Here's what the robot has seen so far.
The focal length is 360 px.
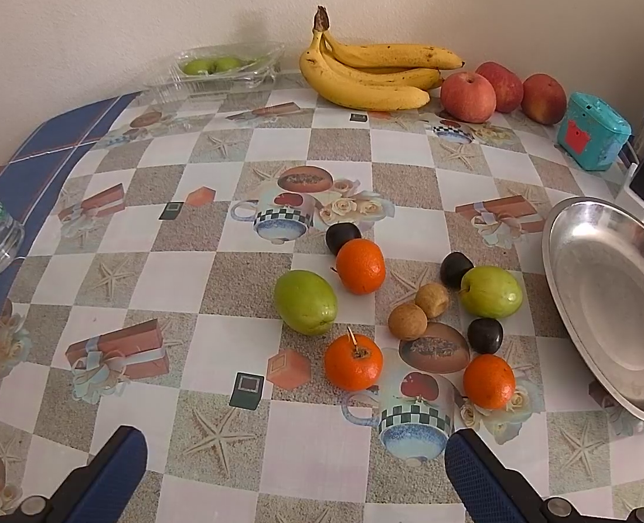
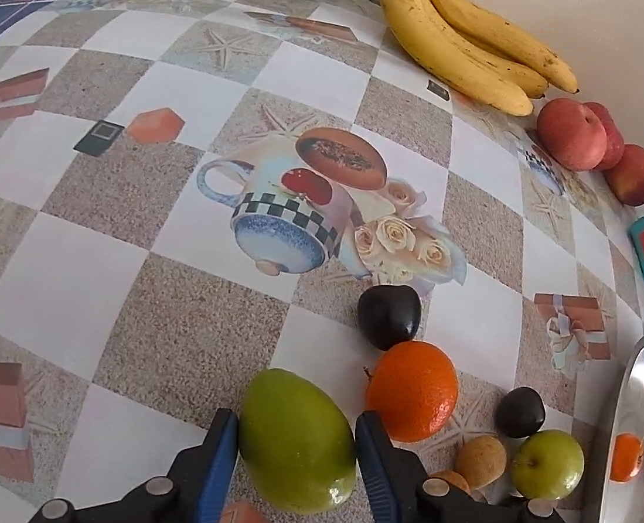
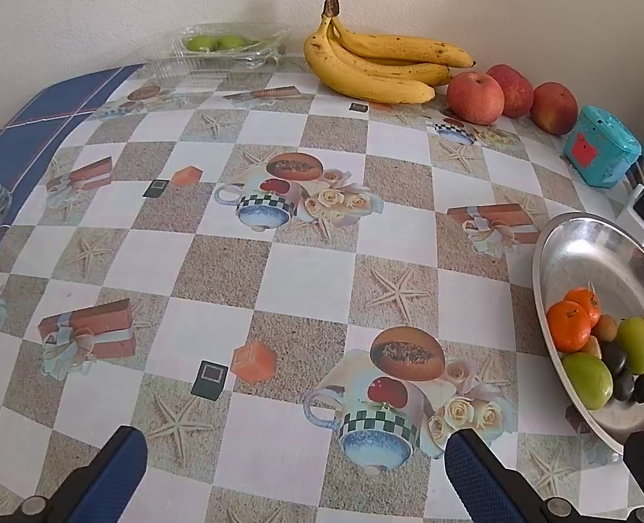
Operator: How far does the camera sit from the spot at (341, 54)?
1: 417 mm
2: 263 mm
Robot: 1
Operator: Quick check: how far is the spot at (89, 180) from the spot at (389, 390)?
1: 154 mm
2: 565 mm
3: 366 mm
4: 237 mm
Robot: 3
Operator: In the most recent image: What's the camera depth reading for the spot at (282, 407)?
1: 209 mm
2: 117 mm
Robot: 1
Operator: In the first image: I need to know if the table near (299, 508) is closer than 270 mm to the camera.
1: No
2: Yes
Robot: 2
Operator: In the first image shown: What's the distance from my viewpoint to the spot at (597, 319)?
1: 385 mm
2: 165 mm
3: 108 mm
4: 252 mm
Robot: 4
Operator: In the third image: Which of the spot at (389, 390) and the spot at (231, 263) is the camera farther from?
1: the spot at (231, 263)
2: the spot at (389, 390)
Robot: 1
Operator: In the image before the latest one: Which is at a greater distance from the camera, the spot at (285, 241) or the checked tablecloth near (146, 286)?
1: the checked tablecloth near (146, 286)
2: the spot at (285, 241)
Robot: 2
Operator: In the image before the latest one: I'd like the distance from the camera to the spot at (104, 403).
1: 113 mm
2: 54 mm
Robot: 1
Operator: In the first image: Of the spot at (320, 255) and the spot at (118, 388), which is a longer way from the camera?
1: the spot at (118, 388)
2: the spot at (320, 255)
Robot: 2
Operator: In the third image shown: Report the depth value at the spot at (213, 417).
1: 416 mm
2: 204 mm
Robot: 2
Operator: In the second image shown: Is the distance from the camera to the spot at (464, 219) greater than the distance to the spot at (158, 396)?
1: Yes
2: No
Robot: 1
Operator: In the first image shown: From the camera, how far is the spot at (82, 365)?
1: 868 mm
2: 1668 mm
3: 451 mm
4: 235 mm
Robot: 4
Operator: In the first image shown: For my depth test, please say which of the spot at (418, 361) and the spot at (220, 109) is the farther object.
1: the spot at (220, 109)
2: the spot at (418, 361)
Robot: 1
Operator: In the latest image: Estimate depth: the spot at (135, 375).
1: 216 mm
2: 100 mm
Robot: 1
